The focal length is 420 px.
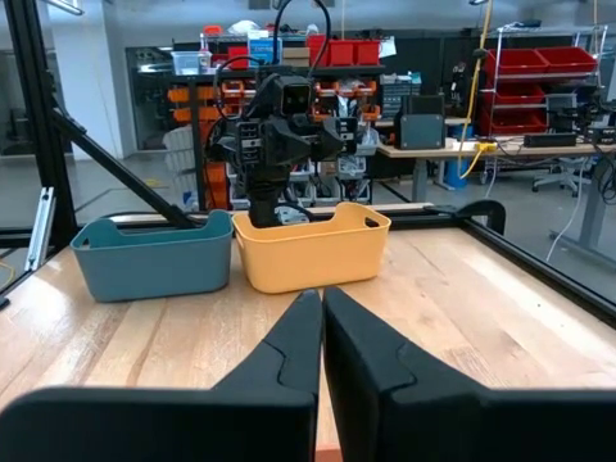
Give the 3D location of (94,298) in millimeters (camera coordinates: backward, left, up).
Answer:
(-533, 286, -90)

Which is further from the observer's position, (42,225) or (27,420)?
(42,225)

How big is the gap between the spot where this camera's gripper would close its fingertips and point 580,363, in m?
0.398

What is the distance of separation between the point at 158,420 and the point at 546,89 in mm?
4396

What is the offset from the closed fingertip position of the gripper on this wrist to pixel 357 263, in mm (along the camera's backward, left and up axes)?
(-448, -62, -25)

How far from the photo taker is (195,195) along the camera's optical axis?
114.44 inches

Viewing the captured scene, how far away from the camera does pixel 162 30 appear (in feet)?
15.085

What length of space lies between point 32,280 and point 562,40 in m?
5.148

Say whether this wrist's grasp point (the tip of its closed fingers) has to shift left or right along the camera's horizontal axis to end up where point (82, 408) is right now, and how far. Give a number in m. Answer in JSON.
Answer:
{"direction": "left", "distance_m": 0.022}

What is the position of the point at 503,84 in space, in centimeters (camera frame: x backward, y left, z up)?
(-367.1, -166.4, 125.6)

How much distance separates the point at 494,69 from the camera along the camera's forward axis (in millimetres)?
3609

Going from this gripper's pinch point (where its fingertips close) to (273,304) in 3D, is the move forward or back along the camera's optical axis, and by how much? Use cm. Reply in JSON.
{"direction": "forward", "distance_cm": 40.7}

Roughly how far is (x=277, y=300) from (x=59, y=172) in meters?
0.466

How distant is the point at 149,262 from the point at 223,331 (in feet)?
0.442

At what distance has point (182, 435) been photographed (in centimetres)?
3.5

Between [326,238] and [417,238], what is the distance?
276mm

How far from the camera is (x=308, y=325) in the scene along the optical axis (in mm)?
81

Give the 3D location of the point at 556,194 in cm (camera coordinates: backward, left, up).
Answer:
(-417.9, -238.7, 35.2)

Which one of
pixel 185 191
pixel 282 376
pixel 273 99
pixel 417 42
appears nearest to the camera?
pixel 282 376

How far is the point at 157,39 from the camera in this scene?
15.132ft

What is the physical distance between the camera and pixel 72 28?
4.509 meters

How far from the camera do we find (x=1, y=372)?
14.95 inches

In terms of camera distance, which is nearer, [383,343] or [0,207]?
[383,343]

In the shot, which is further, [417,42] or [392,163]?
[417,42]

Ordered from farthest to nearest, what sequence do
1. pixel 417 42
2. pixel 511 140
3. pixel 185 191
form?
1. pixel 417 42
2. pixel 185 191
3. pixel 511 140

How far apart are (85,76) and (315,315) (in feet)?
18.124

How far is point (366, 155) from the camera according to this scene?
2333 millimetres
